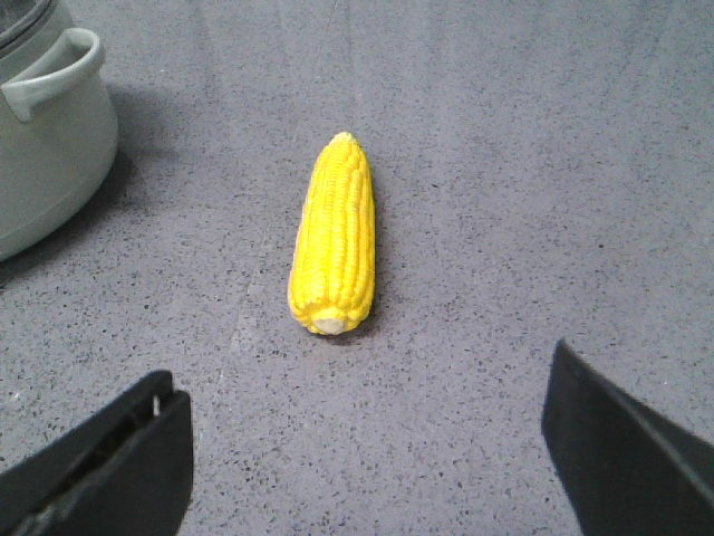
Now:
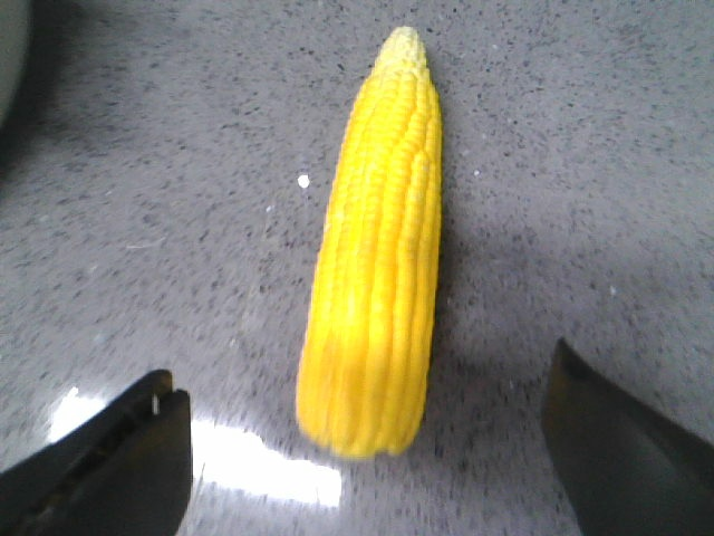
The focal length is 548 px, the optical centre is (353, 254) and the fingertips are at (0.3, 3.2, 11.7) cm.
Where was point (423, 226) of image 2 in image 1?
[361, 199]
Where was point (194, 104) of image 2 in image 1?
[216, 187]
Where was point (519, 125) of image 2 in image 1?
[420, 182]
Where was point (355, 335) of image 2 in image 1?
[324, 243]
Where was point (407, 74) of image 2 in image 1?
[346, 142]
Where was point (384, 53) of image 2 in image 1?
[332, 140]
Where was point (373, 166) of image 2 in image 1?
[328, 175]
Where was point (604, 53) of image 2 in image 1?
[465, 148]
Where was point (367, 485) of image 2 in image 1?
[342, 370]
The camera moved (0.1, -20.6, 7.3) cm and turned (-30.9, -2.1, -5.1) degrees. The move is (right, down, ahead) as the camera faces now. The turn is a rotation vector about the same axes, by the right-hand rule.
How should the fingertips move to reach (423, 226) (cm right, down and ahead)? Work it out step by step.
Same point in image 1: (361, 199)
Lens distortion: small
Without the rotation = (361, 199) rotated by (30.9, 2.1, 5.1) degrees = (408, -151)
Parallax in y = -151 − 226 = -377 px
Pixels from centre = -151 − 254 = -405 px
Depth = (focal length × move down − pixels from centre × move ahead) ÷ parallax = (548 × (-20.6) − (-405) × 7.3) ÷ (-377) = (-11288.8 − (-2956.5)) ÷ (-377) = -8332.3 ÷ (-377) = 22.1 cm
Right of the camera = (x − centre x) × depth ÷ focal length = (423 − 353) × 22.1 ÷ 548 = 2.8 cm
Down from the camera = (y − centre y) × depth ÷ focal length = (226 − 254) × 22.1 ÷ 548 = -1.1 cm
From the fingertips = (right, down, depth) − fingertips = (2.8, -1.1, 22.1) − (0.3, 3.2, 11.7) = (2.5, -4.3, 10.4) cm
Is that point where the fingertips would close? no
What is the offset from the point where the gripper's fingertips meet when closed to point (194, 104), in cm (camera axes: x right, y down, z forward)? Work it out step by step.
Same point in image 1: (216, 187)
Lens distortion: small
Without the rotation = (216, 187) rotated by (30.9, 2.1, 5.1) degrees = (228, -185)
Parallax in y = -185 − 104 = -289 px
Pixels from centre = -185 − 254 = -439 px
Depth = (focal length × move down − pixels from centre × move ahead) ÷ parallax = (548 × (-20.6) − (-439) × 7.3) ÷ (-289) = (-11288.8 − (-3204.7)) ÷ (-289) = -8084.1 ÷ (-289) = 28.0 cm
Right of the camera = (x − centre x) × depth ÷ focal length = (194 − 353) × 28.0 ÷ 548 = -8.1 cm
Down from the camera = (y − centre y) × depth ÷ focal length = (104 − 254) × 28.0 ÷ 548 = -7.7 cm
From the fingertips = (right, down, depth) − fingertips = (-8.1, -7.7, 28.0) − (0.3, 3.2, 11.7) = (-8.4, -10.9, 16.3) cm
Is that point where the fingertips would close? no
